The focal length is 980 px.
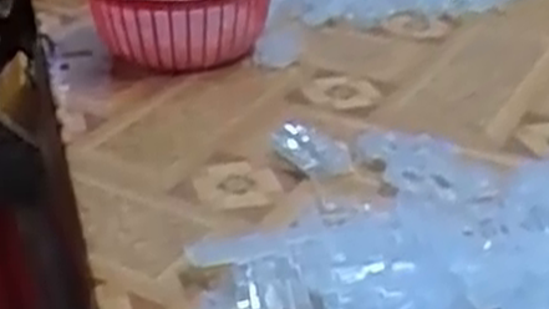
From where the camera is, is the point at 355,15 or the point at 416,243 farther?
the point at 355,15

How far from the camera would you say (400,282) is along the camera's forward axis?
49.7 centimetres

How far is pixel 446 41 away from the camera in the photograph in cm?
89.2

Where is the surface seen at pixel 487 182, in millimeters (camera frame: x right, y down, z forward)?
(134, 18, 642)

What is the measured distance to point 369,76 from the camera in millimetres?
824

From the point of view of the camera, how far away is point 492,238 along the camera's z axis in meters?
0.578

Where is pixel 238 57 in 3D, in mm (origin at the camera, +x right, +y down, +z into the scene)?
(-33, -87, 884)

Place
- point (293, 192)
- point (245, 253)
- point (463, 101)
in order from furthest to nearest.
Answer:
1. point (463, 101)
2. point (293, 192)
3. point (245, 253)

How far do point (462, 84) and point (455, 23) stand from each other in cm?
14.0

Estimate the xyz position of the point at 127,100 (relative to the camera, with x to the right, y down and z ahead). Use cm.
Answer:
(-12.1, -4.5, 80.1)

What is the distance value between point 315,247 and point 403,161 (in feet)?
0.529

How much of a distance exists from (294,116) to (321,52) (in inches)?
5.67

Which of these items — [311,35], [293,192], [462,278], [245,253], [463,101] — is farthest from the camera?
[311,35]

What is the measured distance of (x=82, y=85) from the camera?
0.857m

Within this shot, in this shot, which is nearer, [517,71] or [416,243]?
[416,243]

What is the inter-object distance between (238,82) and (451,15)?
9.14 inches

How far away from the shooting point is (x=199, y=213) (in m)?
0.641

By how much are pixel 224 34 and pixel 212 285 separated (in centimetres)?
34.0

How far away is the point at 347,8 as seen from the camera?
94.6cm

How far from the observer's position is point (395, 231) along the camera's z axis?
55.3 cm

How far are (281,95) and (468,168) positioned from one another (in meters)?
0.189

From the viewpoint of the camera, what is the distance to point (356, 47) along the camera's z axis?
0.891 meters

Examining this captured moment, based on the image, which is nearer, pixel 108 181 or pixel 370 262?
pixel 370 262
